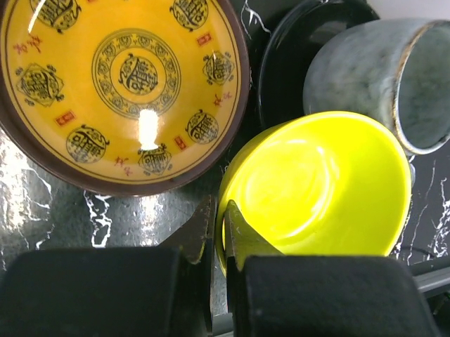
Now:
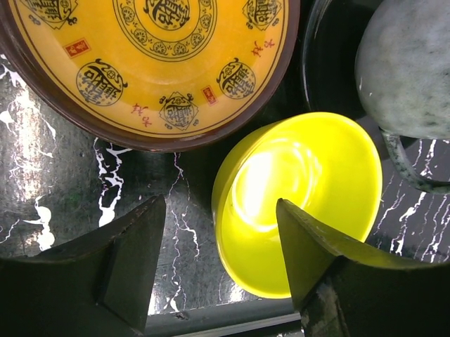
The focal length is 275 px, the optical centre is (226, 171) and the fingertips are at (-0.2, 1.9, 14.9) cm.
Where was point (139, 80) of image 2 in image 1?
[119, 137]
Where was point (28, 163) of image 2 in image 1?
[29, 216]
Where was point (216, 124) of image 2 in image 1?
[188, 167]
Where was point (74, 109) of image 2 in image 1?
[65, 169]
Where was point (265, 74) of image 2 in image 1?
[226, 120]
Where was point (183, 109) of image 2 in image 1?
[158, 156]
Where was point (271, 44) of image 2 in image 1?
[229, 96]
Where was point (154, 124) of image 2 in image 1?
[134, 173]
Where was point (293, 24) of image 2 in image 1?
[245, 79]
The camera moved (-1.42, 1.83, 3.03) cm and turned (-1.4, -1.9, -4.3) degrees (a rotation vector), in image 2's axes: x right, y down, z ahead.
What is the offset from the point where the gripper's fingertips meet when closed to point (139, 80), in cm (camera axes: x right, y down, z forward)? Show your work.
Same point in image 1: (119, 137)
Lens distortion: small
Corrected for the turn = (119, 137) rotated by (1.4, 1.9, 4.3) degrees = (132, 123)
Disparity in y = 123 - 80 = 43 px
Pixels from centre = 123 - 171 = -48 px
Depth = (focal length * move down - pixels from centre * move ahead) / disparity = (275 * 1.83 - (-48) * 3.03) / 43 = (503.25 - (-145.44)) / 43 = 648.69 / 43 = 15.1 cm
Right of the camera = (x - centre x) * depth / focal length = (139 - 226) * 15.1 / 275 = -4.8 cm
Down from the camera = (y - centre y) * depth / focal length = (80 - 171) * 15.1 / 275 = -5.0 cm
From the fingertips = (right, down, depth) - fingertips = (-4.8, -5.0, 15.1) - (-0.2, 1.9, 14.9) = (-4.6, -6.9, 0.2) cm
Would closing now pinch that exact spot? no
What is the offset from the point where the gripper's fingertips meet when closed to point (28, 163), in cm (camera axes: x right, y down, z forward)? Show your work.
Same point in image 1: (29, 216)
Lens distortion: small
Corrected for the turn = (29, 216) rotated by (1.4, 1.9, 4.3) degrees = (41, 194)
Disparity in y = 194 - 163 = 31 px
Pixels from centre = 194 - 171 = 23 px
Depth = (focal length * move down - pixels from centre * move ahead) / disparity = (275 * 1.83 - 23 * 3.03) / 31 = (503.25 - 69.69) / 31 = 433.56 / 31 = 14.0 cm
Right of the camera = (x - centre x) * depth / focal length = (28 - 226) * 14.0 / 275 = -10.1 cm
Down from the camera = (y - centre y) * depth / focal length = (163 - 171) * 14.0 / 275 = -0.4 cm
From the fingertips = (right, down, depth) - fingertips = (-10.1, -0.4, 14.0) - (-0.2, 1.9, 14.9) = (-9.9, -2.3, -0.9) cm
Would closing now pinch that exact spot? no
